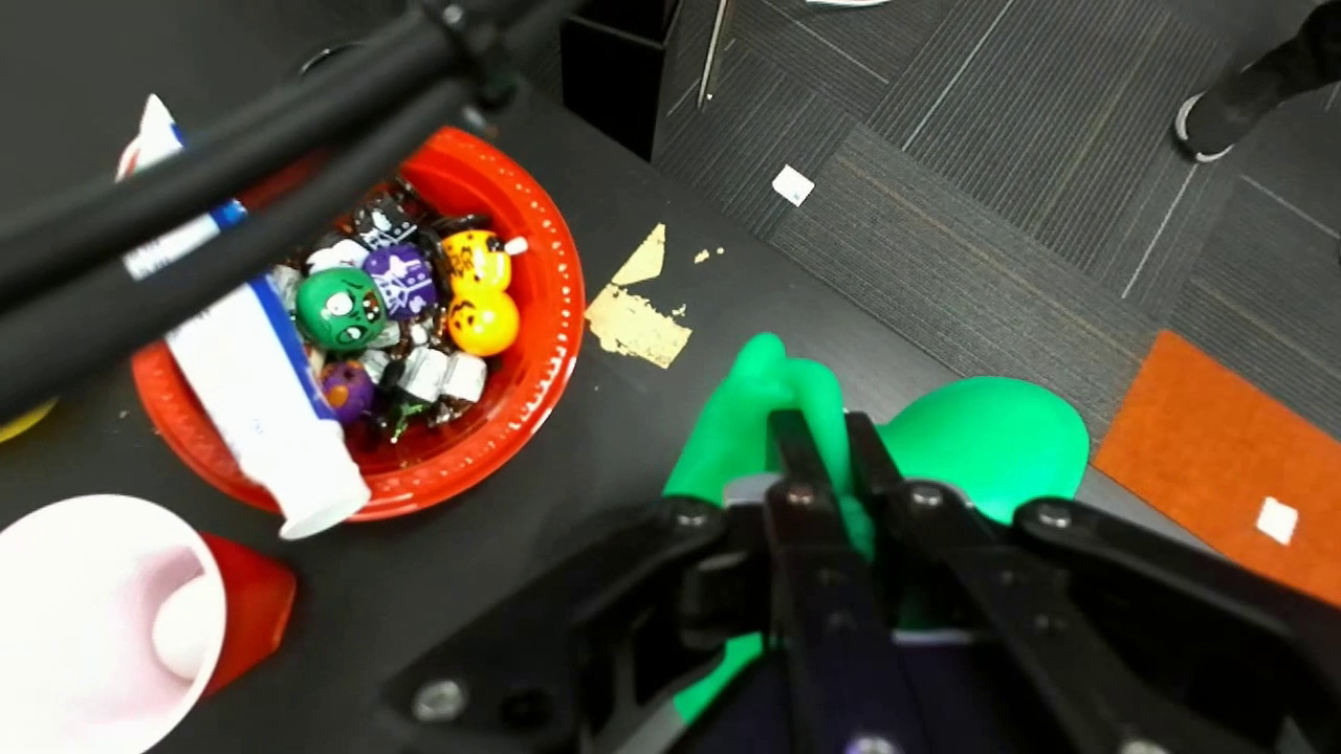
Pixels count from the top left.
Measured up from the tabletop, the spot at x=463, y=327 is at 4.1 centimeters.
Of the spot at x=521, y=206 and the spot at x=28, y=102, the spot at x=521, y=206 is higher.
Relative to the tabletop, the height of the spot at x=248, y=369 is 8.2 centimeters.
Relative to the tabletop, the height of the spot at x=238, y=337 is 8.1 centimeters.
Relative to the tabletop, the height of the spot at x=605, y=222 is 0.0 centimeters.
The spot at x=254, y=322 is 7.9 centimeters above the tabletop.
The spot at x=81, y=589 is 6.4 centimeters above the tabletop.
